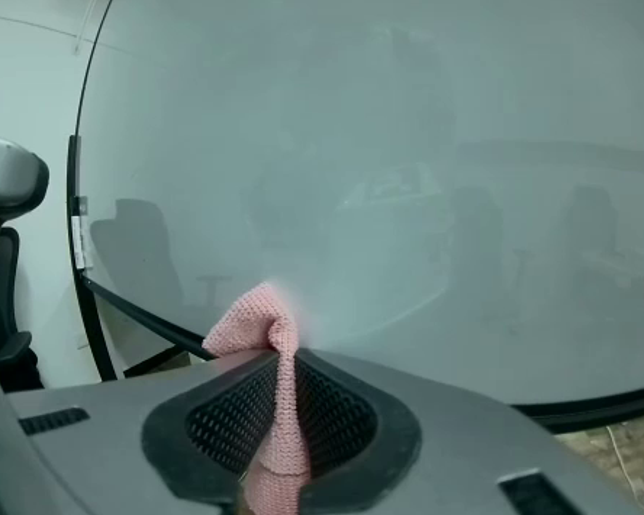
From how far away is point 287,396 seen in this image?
10.0cm

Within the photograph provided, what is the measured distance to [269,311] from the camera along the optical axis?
0.366 ft

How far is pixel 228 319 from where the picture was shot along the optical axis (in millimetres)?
110

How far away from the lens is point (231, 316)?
110mm

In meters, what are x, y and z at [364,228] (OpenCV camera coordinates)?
(0.022, -0.015, 0.113)

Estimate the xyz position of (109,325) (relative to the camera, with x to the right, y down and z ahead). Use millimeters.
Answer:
(-1178, 410, 874)

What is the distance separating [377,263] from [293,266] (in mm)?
46

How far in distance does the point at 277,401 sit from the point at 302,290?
0.197 feet

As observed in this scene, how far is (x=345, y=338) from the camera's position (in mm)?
121

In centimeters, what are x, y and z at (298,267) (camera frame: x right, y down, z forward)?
(-1.3, 0.6, 12.2)

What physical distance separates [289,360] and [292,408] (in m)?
0.03

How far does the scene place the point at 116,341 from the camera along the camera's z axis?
0.91 meters

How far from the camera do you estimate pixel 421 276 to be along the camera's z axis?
0.11 m

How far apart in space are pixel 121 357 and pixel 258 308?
1.51 m

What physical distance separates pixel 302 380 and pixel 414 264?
0.08m

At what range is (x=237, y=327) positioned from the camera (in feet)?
0.36

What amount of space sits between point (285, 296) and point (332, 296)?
2.8 centimetres

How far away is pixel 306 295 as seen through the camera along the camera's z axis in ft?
0.40
